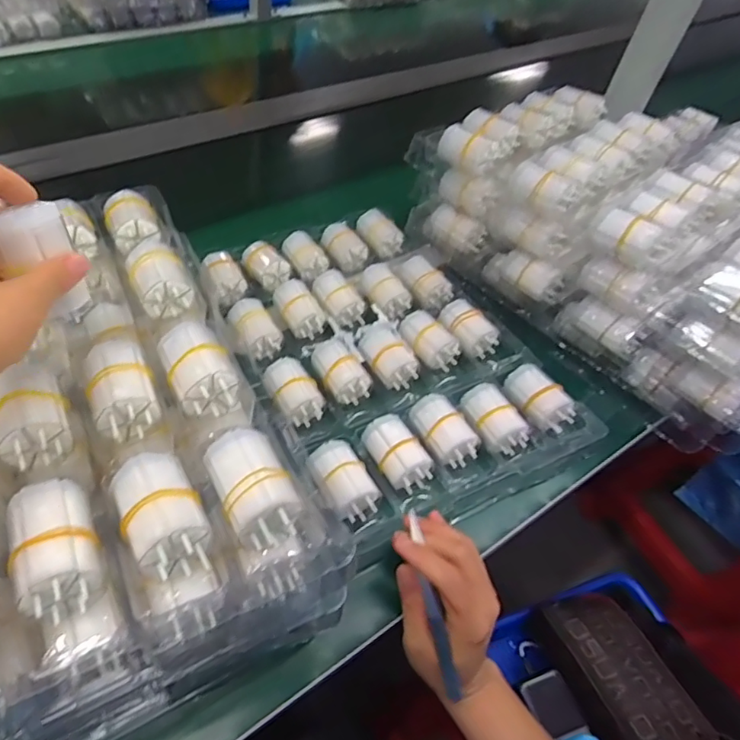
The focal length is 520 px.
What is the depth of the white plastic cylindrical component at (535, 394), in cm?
49.2
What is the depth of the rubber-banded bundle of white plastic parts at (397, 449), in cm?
44.6
